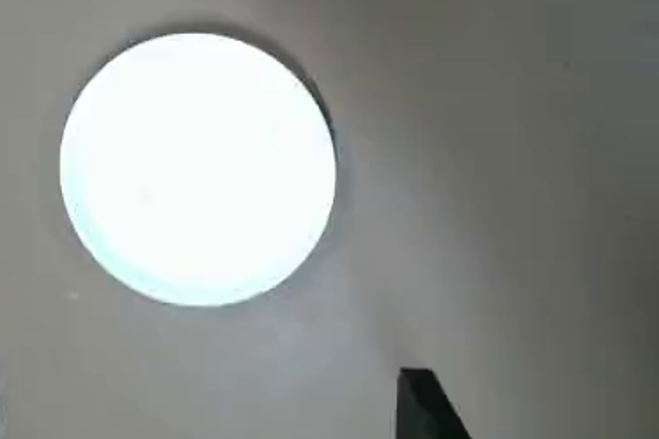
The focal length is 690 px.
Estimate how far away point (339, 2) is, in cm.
44.9
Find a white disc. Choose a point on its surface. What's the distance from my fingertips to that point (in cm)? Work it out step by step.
Where the fingertips would meet: pixel (200, 379), depth: about 15.6 cm
White disc: pixel (201, 154), depth: about 47.0 cm
Forward = object depth - fingertip depth = 47.0 - 15.6 = 31.4 cm
Right of the fingertips: about -1.6 cm
Down from the fingertips: about -5.2 cm
Straight-line distance = sqrt(forward^2 + right^2 + down^2) = sqrt(31.4^2 + (-1.6)^2 + (-5.2)^2) = 31.9 cm
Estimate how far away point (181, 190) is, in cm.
47.5
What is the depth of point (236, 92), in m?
0.458
